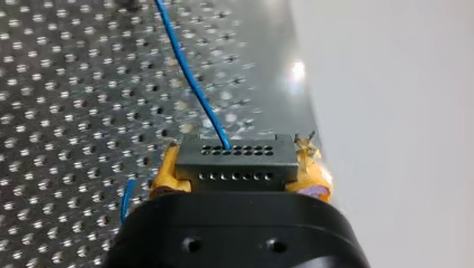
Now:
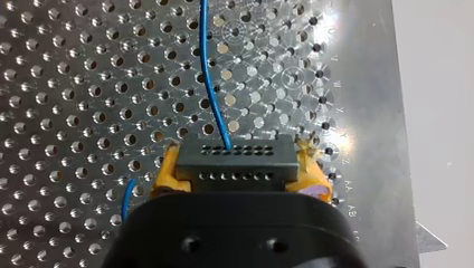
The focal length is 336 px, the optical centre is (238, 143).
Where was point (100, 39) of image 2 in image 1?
[49, 137]
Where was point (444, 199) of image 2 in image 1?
[384, 248]
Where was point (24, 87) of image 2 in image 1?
out of view
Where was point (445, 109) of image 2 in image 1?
[370, 166]
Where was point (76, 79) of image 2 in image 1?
[28, 175]
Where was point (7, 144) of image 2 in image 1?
out of view
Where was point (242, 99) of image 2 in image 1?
hidden
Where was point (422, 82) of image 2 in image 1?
[345, 143]
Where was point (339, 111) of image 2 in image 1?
hidden
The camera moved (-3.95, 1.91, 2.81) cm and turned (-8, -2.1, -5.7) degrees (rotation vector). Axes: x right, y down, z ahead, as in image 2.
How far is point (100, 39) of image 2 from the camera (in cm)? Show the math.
In image 1: (49, 137)
Lens distortion: small
Corrected for the turn = (49, 137) rotated by (8, 2.1, 5.7) degrees = (66, 72)
Disparity in x = 66 - 100 = -34 px
Pixels from centre = 66 - 238 = -172 px
Depth = (focal length * move right - pixels from centre * move ahead) / disparity = (336 * (-3.95) - (-172) * 2.81) / (-34) = (-1327.2 - (-483.32)) / (-34) = -843.88 / (-34) = 24.8 cm
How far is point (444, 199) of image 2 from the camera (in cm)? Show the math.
In image 1: (384, 248)
Lens distortion: small
Corrected for the turn = (384, 248) rotated by (8, 2.1, 5.7) degrees = (385, 214)
Disparity in x = 385 - 444 = -59 px
Pixels from centre = 385 - 238 = 147 px
Depth = (focal length * move right - pixels from centre * move ahead) / disparity = (336 * (-3.95) - 147 * 2.81) / (-59) = (-1327.2 - 413.07) / (-59) = -1740.27 / (-59) = 29.5 cm
